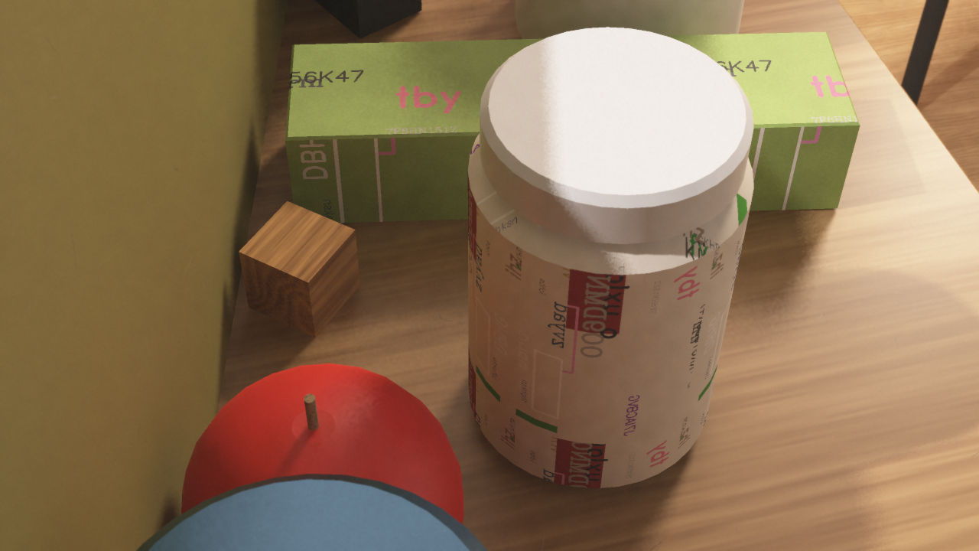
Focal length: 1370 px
- I'm wondering how far the cube at (x=300, y=268) is from the jar at (x=603, y=251). Measure in cm.
- About 12.0 cm.
- How much distance separates the camera from the cube at (x=300, y=268)? Measure in cm.
- About 39.4 cm.
- Of the jar at (x=603, y=251) and the surface at (x=758, y=145), which has the smaller depth?
- The jar at (x=603, y=251).
- Find the distance between the surface at (x=110, y=201) and the camera. Measure in cm.
- About 27.6 cm.
- What distance is the surface at (x=50, y=1) from the camera at? Measure in cm.
- About 23.7 cm.
